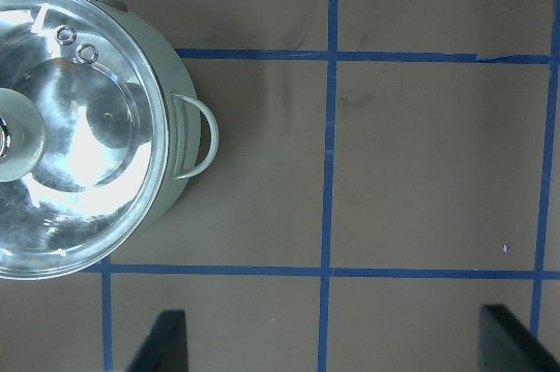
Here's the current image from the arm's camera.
Q: What's the distance between the gripper's fingertips and the pot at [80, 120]?
A) 32.3 cm
B) 54.4 cm
A: A) 32.3 cm
